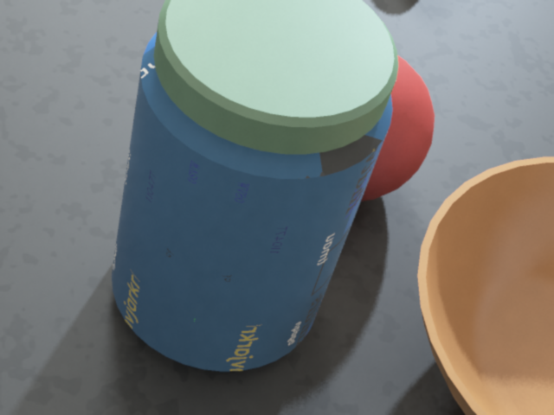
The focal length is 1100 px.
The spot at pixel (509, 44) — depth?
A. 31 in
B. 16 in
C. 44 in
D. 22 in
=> D.
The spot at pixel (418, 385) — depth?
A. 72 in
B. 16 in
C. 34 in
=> B.
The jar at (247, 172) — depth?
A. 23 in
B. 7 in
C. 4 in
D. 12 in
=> D.
